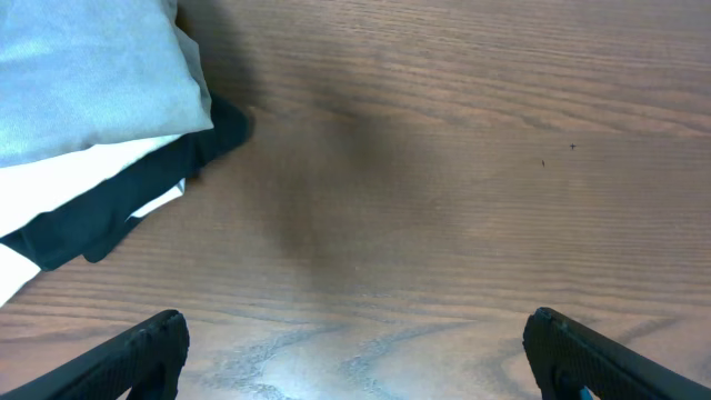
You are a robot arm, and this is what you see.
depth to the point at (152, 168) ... 22.7cm
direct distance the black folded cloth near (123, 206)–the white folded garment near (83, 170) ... 3.5cm
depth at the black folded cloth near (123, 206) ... 22.1cm
